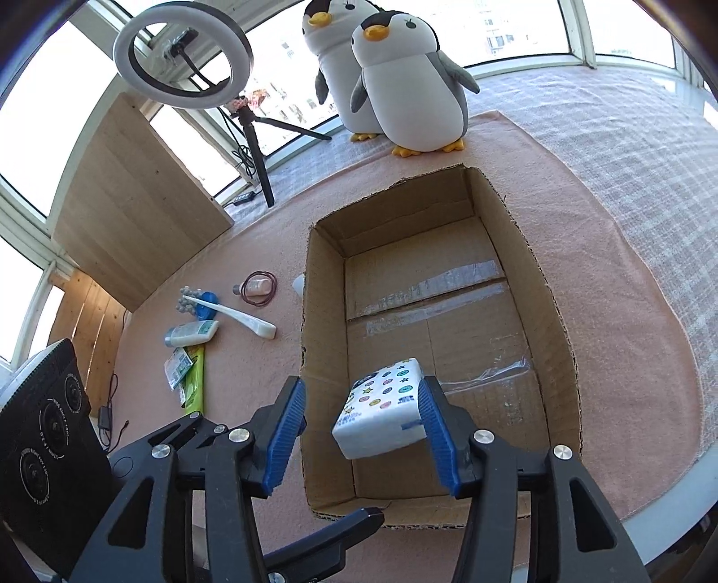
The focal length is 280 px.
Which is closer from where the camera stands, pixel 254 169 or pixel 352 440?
pixel 352 440

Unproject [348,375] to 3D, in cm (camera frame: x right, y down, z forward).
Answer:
(-1.1, 5.8, 24.5)

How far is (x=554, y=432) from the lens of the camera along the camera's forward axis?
0.14m

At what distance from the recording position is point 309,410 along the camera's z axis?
0.19 metres

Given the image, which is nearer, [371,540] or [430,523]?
[430,523]

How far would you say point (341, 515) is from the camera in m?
0.14

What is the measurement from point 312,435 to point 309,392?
0.105 feet

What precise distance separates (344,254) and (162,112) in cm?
56.6

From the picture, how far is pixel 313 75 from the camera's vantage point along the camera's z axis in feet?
1.32

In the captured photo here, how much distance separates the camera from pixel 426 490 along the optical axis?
6.79 inches

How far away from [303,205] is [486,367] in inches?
14.10

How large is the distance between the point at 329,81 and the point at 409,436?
50.3 centimetres

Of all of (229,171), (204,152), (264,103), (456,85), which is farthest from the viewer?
(229,171)

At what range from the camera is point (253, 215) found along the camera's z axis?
49.0 cm

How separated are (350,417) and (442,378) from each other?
8.7 cm

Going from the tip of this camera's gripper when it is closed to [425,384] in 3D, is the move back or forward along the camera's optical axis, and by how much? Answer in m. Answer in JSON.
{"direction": "back", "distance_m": 0.022}

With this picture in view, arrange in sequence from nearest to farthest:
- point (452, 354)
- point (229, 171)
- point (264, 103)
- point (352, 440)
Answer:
point (352, 440) → point (452, 354) → point (264, 103) → point (229, 171)

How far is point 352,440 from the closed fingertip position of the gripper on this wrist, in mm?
47

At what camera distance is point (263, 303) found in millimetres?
348

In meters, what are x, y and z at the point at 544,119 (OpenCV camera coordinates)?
(0.280, -0.293, 0.274)

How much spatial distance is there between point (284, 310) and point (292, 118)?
0.43 m

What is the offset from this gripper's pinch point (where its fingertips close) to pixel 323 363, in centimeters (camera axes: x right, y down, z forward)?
(-3.1, 0.6, 8.9)

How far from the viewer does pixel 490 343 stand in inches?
7.88

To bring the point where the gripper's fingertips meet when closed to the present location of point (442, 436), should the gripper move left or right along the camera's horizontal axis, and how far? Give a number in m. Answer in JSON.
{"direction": "right", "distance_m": 0.025}

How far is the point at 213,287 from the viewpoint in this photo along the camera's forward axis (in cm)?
44.3

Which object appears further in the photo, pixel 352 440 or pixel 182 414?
pixel 182 414

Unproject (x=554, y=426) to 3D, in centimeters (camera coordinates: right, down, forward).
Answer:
(12.8, 7.7, 13.9)
